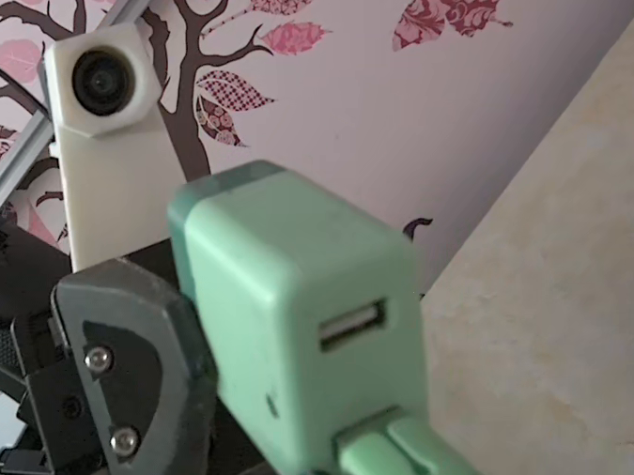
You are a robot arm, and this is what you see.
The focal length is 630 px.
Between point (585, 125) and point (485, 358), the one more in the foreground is point (485, 358).
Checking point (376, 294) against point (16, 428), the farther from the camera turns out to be point (16, 428).
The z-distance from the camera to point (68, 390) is 0.18 m.
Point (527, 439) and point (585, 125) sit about 0.32 m from each other.
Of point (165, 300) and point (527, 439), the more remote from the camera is point (527, 439).
